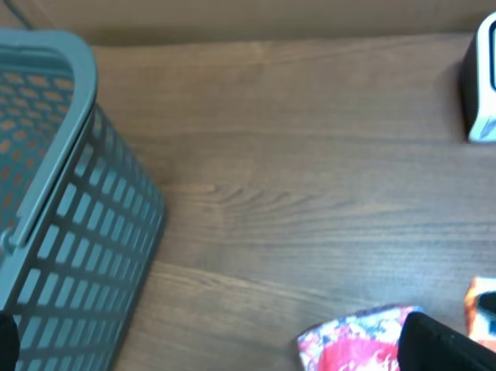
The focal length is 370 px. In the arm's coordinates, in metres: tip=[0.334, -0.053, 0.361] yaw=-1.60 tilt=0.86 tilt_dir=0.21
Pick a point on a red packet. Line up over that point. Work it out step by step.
Red packet: at (350, 344)
Going straight down, the gripper lands at: (285, 342)
Error right in the picture ~ 0.065 m
Error up in the picture ~ -0.002 m
Picture right, in the arm's axes = (cos(yaw), sin(yaw)) = (cos(-1.60), sin(-1.60)) = (-0.029, -1.000)
Picture up, in the arm's axes = (-sin(yaw), cos(yaw)) = (1.000, -0.029)
Move = error right * picture right + error up * picture up = 0.065 * (-0.029, -1.000) + (-0.002) * (1.000, -0.029) = (-0.004, -0.065) m
New position = tip + move = (0.334, -0.053) + (-0.004, -0.065) = (0.330, -0.118) m
Length of the move = sqrt((-0.004)**2 + (-0.065)**2) = 0.065 m
Lined up before the move (within 0.02 m)? 0.065 >= 0.02, so no
